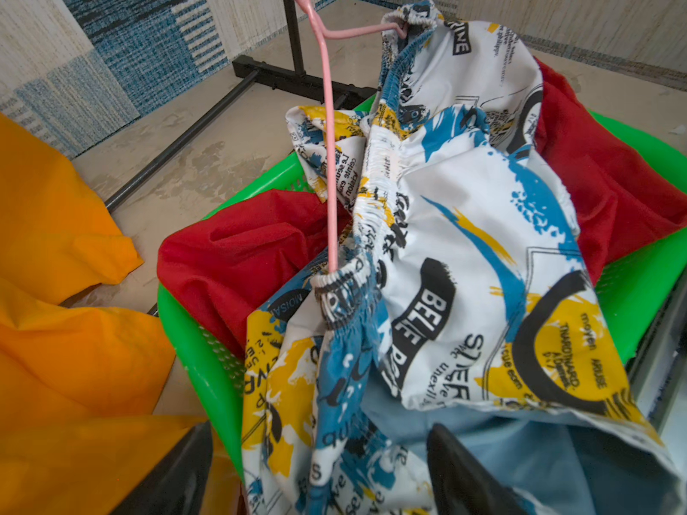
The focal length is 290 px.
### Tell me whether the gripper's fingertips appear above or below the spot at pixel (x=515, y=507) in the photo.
Above.

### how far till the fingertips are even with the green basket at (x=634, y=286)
3.2 inches.

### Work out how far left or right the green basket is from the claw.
7.4 inches right.

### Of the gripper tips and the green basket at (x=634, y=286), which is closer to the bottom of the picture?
The gripper tips.

